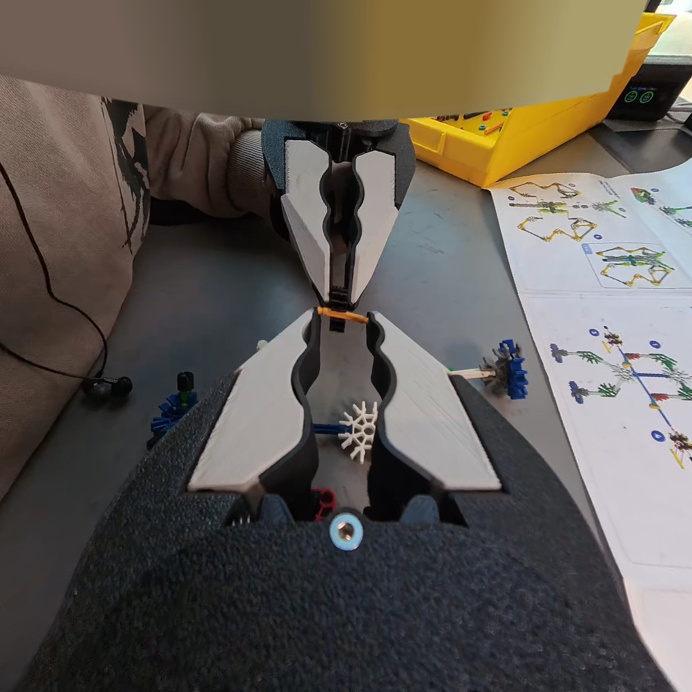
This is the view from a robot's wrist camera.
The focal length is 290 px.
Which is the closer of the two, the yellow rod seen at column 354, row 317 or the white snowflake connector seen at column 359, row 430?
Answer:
yellow rod
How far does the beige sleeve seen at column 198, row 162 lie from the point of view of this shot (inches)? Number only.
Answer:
10.9
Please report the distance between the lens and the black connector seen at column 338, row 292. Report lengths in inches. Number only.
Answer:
5.7
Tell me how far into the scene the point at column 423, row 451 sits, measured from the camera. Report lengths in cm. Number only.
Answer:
7.1
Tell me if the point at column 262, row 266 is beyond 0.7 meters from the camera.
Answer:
Nope.
